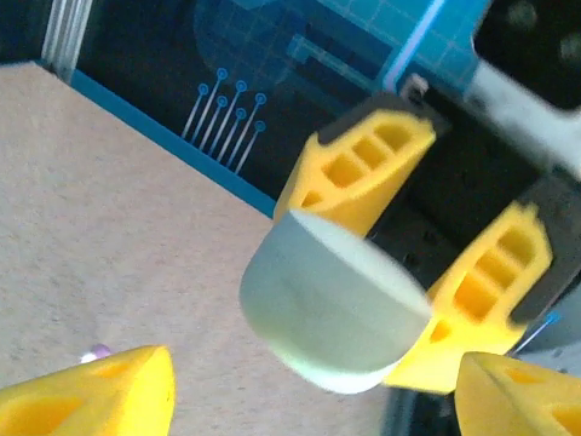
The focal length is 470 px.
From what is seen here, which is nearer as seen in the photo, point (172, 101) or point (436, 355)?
point (436, 355)

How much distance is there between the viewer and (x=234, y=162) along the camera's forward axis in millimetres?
787

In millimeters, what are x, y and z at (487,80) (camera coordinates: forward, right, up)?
(169, 72, 51)

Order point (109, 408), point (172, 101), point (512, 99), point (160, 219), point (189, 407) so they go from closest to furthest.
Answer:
point (109, 408) < point (512, 99) < point (189, 407) < point (160, 219) < point (172, 101)

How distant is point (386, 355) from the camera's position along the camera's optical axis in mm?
91

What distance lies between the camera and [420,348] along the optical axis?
0.118m

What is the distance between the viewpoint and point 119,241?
54.3 cm

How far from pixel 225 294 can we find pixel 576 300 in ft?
1.677

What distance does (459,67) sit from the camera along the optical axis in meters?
0.611

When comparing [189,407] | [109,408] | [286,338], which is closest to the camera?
[109,408]

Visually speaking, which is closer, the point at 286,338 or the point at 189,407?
the point at 286,338

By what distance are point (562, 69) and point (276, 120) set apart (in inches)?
24.24

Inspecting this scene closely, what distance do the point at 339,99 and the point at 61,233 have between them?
407 millimetres

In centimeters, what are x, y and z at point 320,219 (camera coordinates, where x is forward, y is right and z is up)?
(10.4, 0.7, 0.0)

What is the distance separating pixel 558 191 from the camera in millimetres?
145

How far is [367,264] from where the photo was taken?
9.5cm

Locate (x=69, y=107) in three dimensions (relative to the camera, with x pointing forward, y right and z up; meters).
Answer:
(0.704, -0.328, 0.165)

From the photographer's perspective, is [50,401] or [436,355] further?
[436,355]

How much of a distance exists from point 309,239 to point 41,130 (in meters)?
0.648

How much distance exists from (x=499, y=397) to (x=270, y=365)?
1.482ft

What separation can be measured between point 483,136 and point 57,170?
0.556 m

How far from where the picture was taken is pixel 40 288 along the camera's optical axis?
17.71 inches

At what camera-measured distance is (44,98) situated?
69.5 centimetres
